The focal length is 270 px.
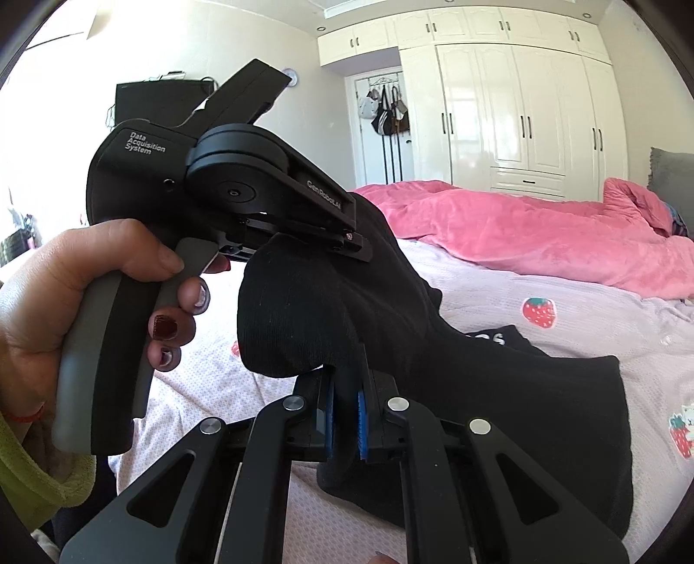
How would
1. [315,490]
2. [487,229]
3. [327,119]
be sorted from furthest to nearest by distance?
[327,119] > [487,229] > [315,490]

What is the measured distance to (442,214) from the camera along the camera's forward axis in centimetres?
61.4

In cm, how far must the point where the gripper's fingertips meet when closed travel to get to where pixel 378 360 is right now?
1.7

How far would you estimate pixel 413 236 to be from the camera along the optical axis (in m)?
0.672

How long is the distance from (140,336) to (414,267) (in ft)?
1.582

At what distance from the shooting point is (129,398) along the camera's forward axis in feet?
0.233

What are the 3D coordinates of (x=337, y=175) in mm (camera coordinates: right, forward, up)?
(-93, 3148, 1380)

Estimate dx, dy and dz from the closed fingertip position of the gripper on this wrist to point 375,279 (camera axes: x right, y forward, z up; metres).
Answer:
(0.020, 0.049, 0.040)

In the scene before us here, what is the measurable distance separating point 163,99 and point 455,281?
2000 millimetres

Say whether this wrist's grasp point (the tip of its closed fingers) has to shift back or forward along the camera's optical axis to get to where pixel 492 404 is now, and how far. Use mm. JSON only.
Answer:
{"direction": "forward", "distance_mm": 67}

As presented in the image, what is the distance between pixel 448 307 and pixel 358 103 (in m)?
3.571

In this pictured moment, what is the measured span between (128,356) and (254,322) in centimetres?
5.6

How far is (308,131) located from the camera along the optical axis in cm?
252.3

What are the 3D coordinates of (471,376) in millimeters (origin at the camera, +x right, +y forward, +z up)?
(125, 231, -90)

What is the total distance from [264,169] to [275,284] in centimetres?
4.6

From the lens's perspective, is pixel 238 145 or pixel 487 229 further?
pixel 487 229

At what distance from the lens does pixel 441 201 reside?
2.066 ft

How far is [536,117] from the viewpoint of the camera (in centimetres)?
161.2

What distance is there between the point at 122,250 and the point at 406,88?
2952 millimetres

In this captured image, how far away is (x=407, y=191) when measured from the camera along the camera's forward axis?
961 mm

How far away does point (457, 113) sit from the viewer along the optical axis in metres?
2.017

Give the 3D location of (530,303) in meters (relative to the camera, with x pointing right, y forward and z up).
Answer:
(0.289, 0.341, -0.027)

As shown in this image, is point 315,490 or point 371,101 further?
point 371,101

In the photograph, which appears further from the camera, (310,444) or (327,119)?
(327,119)

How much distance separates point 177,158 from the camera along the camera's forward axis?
74mm

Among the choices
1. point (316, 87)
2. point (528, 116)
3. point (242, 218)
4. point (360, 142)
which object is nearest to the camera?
point (242, 218)

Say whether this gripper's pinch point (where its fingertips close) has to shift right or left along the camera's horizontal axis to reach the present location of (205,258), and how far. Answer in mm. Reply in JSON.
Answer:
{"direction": "left", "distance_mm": 65}
